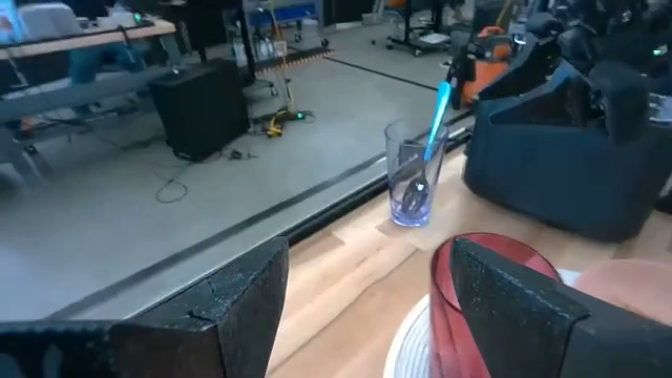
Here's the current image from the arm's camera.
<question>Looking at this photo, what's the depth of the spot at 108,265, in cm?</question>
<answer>approx. 165.3 cm</answer>
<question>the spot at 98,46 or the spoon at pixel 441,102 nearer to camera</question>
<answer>the spoon at pixel 441,102</answer>
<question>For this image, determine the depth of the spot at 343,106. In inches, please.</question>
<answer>approx. 121.0 in</answer>
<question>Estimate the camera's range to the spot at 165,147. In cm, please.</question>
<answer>approx. 261.7 cm</answer>
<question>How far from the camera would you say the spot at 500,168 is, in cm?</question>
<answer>approx. 50.5 cm</answer>
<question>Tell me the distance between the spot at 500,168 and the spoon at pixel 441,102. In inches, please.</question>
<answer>approx. 5.5 in</answer>
